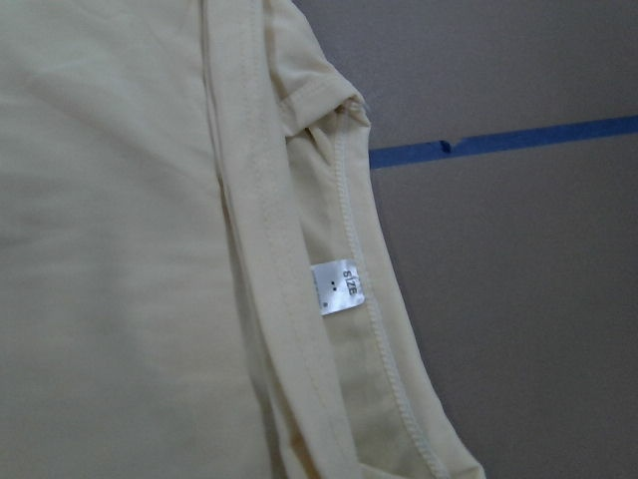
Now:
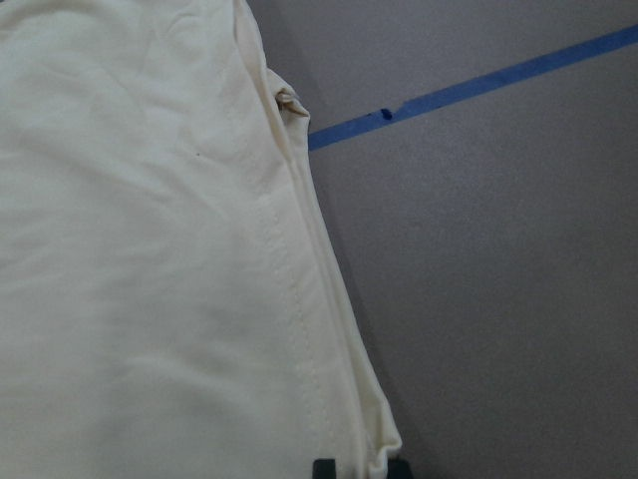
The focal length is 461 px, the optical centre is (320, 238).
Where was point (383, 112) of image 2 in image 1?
[442, 144]
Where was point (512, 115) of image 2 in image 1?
[555, 174]
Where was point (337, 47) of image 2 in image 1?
[398, 60]
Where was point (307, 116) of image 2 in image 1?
[368, 126]
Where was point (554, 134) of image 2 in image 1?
[588, 201]
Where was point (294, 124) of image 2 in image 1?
[354, 133]
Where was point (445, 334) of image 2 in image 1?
[489, 375]
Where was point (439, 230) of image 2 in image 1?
[488, 274]
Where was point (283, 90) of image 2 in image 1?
[354, 97]
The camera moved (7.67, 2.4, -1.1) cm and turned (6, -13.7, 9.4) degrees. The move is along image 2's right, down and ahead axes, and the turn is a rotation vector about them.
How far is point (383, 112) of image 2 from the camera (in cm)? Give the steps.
Match in image 1: (442, 144)
Lens distortion: small
Without the rotation = (442, 144) rotated by (-6, 13.7, -9.4) degrees = (551, 158)
Shift in x = 551 - 383 = 168 px
Pixels from centre = 551 - 320 = 231 px
Depth = (focal length * move right - pixels from centre * move ahead) / shift = (461 * 7.67 - 231 * (-1.1)) / 168 = (3535.87 - (-254.1)) / 168 = 3789.97 / 168 = 22.6 cm
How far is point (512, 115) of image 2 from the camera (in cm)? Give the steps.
Match in image 1: (555, 174)
Lens distortion: small
Without the rotation = (555, 174) rotated by (-6, 13.7, -9.4) degrees = (698, 163)
Shift in x = 698 - 512 = 186 px
Pixels from centre = 698 - 320 = 378 px
Depth = (focal length * move right - pixels from centre * move ahead) / shift = (461 * 7.67 - 378 * (-1.1)) / 186 = (3535.87 - (-415.8)) / 186 = 3951.67 / 186 = 21.2 cm
